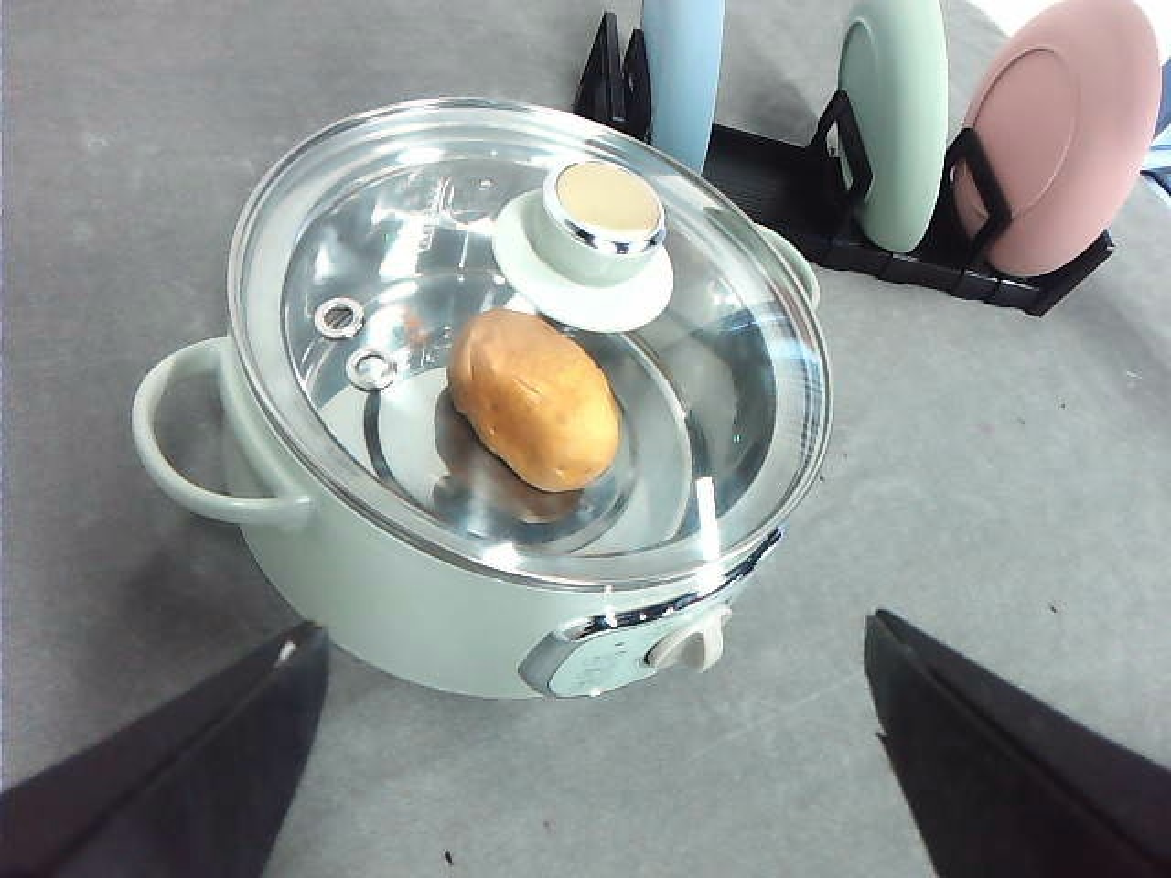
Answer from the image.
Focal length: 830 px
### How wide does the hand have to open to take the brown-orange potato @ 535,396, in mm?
Approximately 63 millimeters.

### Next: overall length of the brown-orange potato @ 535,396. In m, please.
Best guess, 0.091 meters.

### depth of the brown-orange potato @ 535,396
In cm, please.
Around 35.8 centimeters.

